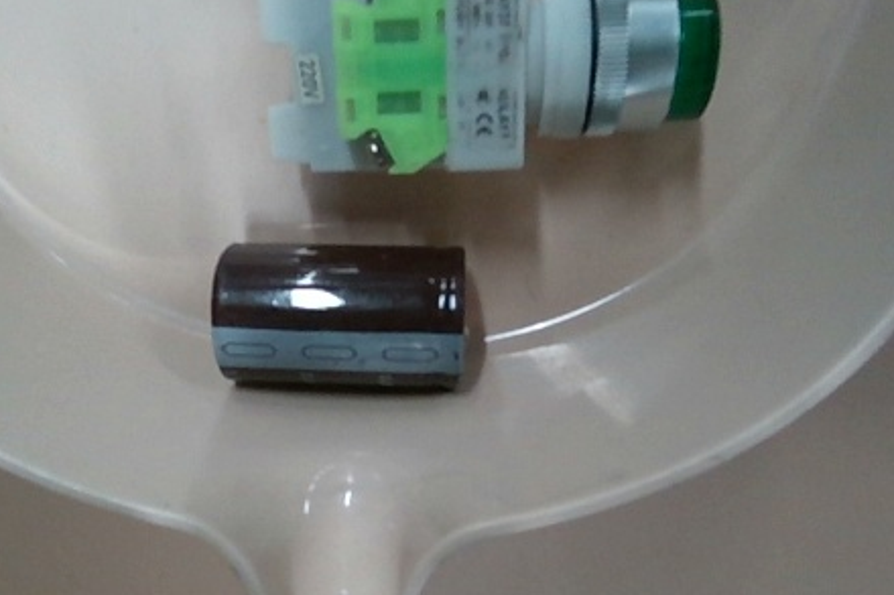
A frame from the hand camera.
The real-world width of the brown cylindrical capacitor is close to 2.9 cm.
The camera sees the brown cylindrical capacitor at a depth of 15.8 cm.
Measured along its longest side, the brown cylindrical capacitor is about 5.1 cm.
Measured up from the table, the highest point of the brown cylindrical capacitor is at 21.9 cm.
